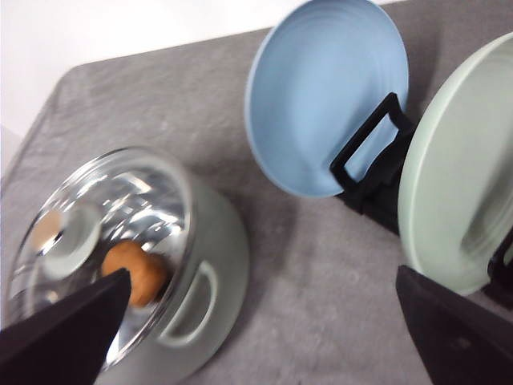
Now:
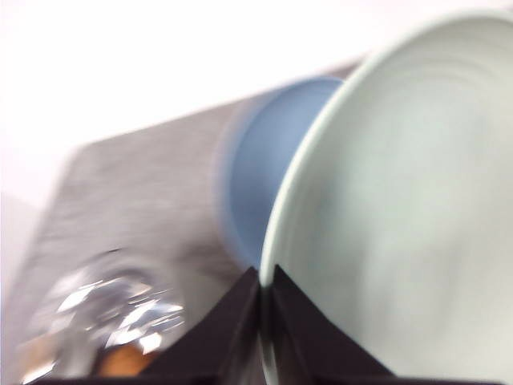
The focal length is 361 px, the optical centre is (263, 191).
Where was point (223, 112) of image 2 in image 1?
[229, 43]
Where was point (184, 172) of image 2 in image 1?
[185, 97]
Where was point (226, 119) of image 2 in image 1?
[232, 49]
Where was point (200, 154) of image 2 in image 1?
[203, 81]
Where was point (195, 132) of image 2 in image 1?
[199, 60]
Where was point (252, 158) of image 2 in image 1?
[278, 64]
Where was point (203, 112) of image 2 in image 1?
[208, 41]
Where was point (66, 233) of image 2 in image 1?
[54, 148]
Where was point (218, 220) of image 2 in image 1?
[219, 143]
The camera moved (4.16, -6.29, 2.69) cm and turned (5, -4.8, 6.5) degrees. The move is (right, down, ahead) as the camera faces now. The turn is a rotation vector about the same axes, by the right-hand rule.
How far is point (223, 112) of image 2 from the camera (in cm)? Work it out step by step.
In image 1: (229, 43)
Lens distortion: small
Corrected for the turn = (229, 43) rotated by (-5, 4.8, -6.5) degrees = (246, 82)
Disparity in y = 82 − 112 = -30 px
Pixels from centre = 82 − 191 = -109 px
Depth = (focal length × move down − pixels from centre × move ahead) / disparity = (361 × (-6.29) − (-109) × 2.69) / (-30) = (-2270.69 − (-293.21)) / (-30) = -1977.48 / (-30) = 65.9 cm
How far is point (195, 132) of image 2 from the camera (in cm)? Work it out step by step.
In image 1: (199, 60)
Lens distortion: small
Corrected for the turn = (199, 60) rotated by (-5, 4.8, -6.5) degrees = (219, 102)
Disparity in y = 102 − 132 = -30 px
Pixels from centre = 102 − 191 = -89 px
Depth = (focal length × move down − pixels from centre × move ahead) / disparity = (361 × (-6.29) − (-89) × 2.69) / (-30) = (-2270.69 − (-239.41)) / (-30) = -2031.28 / (-30) = 67.7 cm
